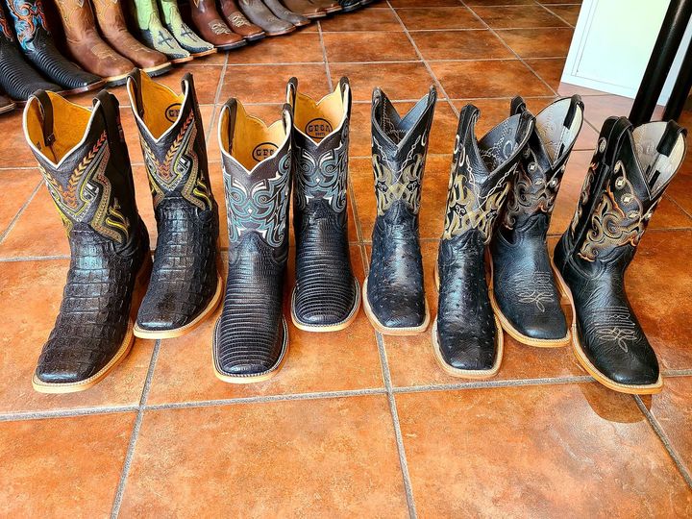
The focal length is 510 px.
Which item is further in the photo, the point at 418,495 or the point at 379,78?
the point at 379,78

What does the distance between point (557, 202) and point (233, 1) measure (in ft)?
7.06

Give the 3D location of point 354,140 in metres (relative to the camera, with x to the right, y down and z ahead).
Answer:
(0.03, -0.43, 1.85)

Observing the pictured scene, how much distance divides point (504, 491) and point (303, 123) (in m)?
0.83

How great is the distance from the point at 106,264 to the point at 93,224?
0.09 metres

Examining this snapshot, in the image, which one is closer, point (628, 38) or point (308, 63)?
point (628, 38)

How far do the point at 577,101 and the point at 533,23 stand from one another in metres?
2.46

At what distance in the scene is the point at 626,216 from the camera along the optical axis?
973mm

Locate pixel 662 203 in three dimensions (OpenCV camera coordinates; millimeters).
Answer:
(973, -173, 1562)

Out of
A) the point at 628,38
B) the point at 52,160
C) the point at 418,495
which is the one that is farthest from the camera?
the point at 628,38

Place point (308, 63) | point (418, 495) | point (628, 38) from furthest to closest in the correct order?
point (308, 63), point (628, 38), point (418, 495)

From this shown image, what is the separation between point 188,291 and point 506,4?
3351mm

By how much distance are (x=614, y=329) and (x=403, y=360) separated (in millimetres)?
423

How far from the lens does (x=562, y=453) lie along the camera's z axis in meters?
0.89

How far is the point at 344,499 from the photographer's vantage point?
82 centimetres

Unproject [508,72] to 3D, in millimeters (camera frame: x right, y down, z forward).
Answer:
(782, -898, 2441)

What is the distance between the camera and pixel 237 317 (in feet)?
3.33

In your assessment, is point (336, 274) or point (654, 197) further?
point (336, 274)

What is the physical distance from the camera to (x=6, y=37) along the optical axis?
6.54ft

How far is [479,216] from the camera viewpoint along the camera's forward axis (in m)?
1.02

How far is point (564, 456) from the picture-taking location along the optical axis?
0.88 m

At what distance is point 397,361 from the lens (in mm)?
1034

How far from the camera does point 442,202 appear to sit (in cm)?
154
